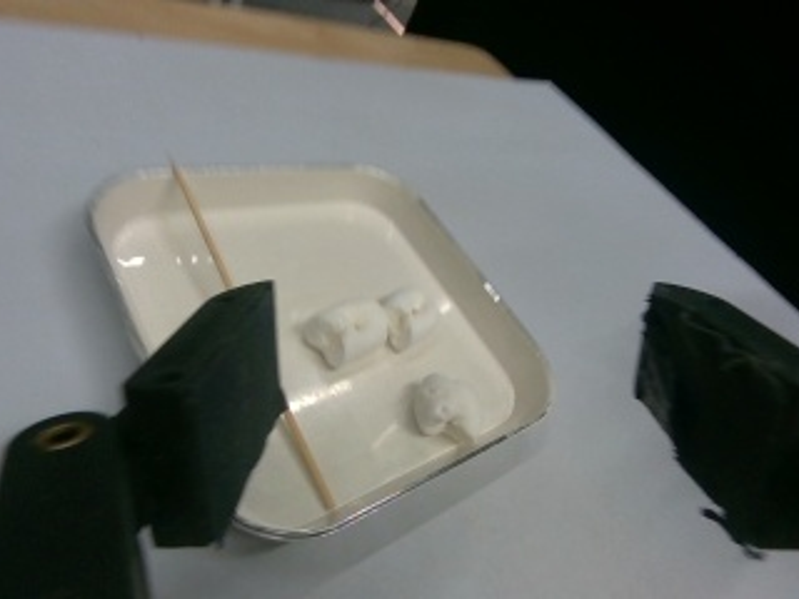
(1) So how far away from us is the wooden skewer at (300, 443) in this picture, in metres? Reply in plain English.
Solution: In this image, the depth of the wooden skewer at (300, 443) is roughly 0.179 metres.
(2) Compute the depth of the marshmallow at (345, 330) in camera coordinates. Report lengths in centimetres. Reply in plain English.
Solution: The marshmallow at (345, 330) lies at roughly 20.1 centimetres from the camera.
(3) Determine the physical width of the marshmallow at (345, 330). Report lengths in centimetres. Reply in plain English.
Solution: The span of the marshmallow at (345, 330) from edge to edge is 2.0 centimetres.
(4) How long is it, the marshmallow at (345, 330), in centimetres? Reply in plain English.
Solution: Judging from the image, the marshmallow at (345, 330) is about 3.2 centimetres long.
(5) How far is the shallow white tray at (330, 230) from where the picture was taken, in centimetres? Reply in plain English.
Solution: The shallow white tray at (330, 230) lies at roughly 25.8 centimetres from the camera.
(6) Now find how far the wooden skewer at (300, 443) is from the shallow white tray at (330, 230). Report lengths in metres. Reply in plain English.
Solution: From the shallow white tray at (330, 230) to the wooden skewer at (300, 443) it is 0.112 metres.
